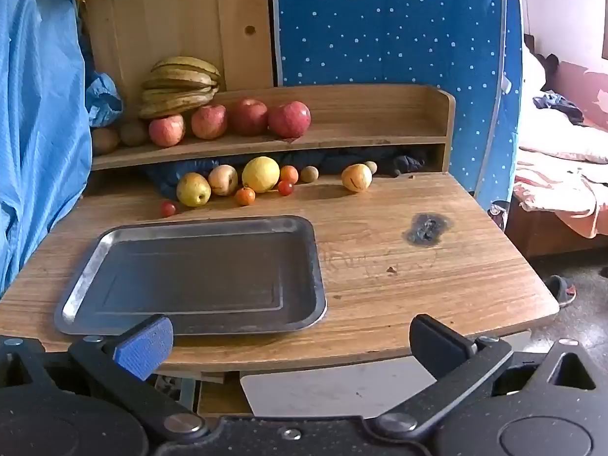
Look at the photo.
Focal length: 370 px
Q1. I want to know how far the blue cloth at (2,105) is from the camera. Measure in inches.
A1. 14.9 inches from the camera.

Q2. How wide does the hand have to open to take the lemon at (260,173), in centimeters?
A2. I'd estimate 5.6 centimeters.

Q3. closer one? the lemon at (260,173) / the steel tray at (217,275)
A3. The nearer one is the steel tray.

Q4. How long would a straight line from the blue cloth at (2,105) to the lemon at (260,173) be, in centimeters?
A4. I'd say 41.6 centimeters.

